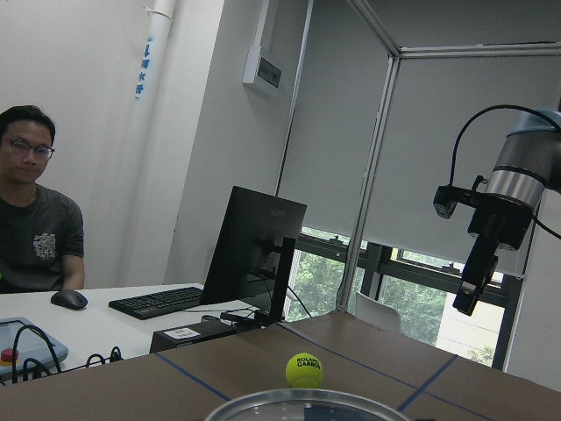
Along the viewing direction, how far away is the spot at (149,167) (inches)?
100.7 inches
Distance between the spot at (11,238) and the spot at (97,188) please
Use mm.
1262 millimetres
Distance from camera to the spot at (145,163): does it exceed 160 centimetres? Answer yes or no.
yes
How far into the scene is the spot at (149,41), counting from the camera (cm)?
244.5 centimetres
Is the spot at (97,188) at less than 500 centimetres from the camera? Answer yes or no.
yes
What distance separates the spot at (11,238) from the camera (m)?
1.429 metres
